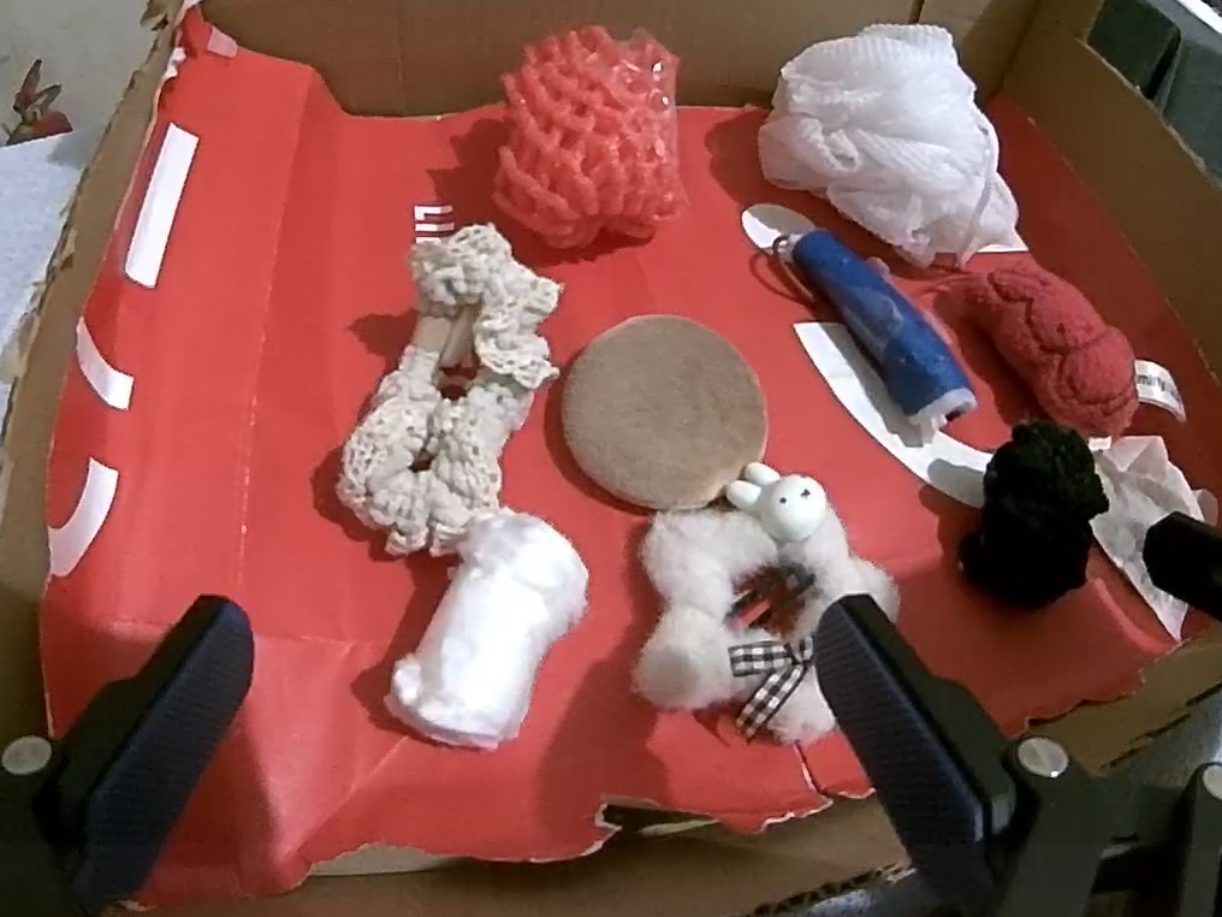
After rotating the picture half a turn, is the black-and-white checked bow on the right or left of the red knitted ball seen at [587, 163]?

left

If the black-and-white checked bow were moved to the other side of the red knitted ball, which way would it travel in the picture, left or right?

left

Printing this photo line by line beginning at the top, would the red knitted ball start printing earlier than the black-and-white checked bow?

yes

